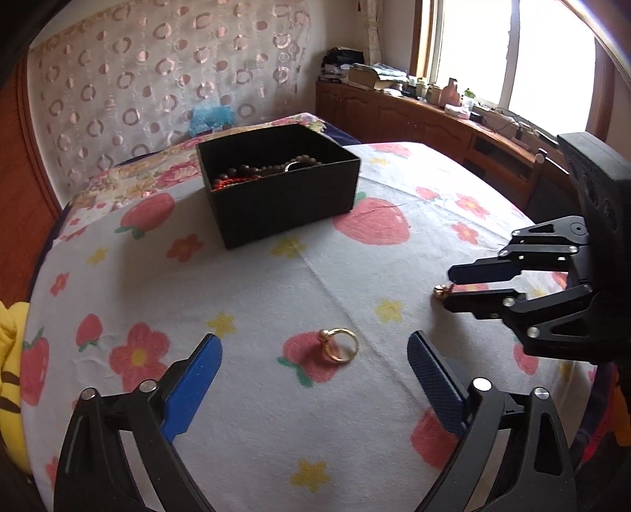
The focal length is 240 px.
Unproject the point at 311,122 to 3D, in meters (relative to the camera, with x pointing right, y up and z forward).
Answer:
(-0.019, 0.829, 1.207)

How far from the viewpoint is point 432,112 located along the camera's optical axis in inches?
42.19

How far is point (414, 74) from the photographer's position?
4.358 feet

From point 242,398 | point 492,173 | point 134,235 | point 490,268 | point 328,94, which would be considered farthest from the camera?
point 328,94

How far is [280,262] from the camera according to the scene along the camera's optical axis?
0.19 meters

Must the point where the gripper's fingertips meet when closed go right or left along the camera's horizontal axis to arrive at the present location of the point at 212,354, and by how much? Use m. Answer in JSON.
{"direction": "left", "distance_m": 0.046}

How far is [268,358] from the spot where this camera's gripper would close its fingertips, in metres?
0.03

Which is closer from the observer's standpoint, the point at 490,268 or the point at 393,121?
the point at 490,268

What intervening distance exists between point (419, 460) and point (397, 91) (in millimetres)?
1902

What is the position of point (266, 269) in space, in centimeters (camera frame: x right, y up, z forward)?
(-3.6, -0.1, 18.1)

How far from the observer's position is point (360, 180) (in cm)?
27.8

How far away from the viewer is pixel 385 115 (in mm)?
1370

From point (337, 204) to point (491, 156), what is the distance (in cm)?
124.4

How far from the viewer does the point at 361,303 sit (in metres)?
0.17

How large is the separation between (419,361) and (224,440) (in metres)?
0.11

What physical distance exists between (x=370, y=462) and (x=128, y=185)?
49.05 inches

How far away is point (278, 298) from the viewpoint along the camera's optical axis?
165 millimetres

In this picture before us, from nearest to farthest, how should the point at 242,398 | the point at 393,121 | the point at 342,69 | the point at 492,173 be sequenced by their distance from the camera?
1. the point at 242,398
2. the point at 492,173
3. the point at 393,121
4. the point at 342,69

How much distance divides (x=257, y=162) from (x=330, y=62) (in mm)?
2130

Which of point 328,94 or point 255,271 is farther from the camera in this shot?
point 328,94

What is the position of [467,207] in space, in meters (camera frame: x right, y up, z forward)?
(0.196, 0.078, 0.261)

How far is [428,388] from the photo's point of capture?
0.08 metres

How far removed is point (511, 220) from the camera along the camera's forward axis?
0.26 m

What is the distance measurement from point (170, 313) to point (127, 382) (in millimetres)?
62

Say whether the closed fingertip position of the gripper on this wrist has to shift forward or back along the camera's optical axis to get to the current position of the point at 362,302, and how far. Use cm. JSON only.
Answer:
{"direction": "forward", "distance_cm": 3.5}

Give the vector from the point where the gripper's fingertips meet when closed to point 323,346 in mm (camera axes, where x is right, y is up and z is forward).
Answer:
(5, -12, 10)

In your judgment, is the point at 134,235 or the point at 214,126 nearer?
the point at 134,235
